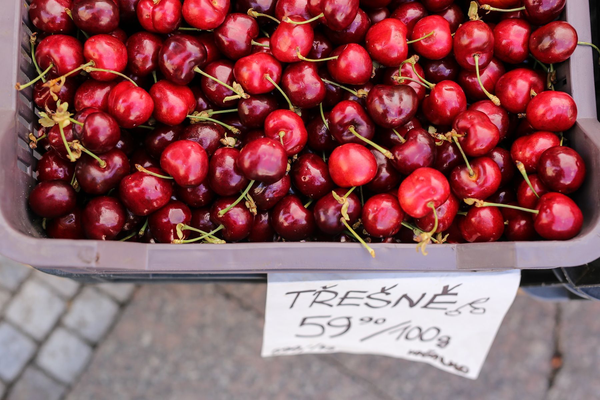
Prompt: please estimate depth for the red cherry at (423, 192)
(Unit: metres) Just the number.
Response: 0.317

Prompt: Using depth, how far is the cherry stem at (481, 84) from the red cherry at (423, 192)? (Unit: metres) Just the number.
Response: 0.067

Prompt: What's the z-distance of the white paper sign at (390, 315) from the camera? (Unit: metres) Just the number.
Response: 0.375

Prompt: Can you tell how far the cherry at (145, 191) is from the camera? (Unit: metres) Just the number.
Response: 0.325

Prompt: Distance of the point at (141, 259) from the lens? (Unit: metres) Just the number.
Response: 0.302

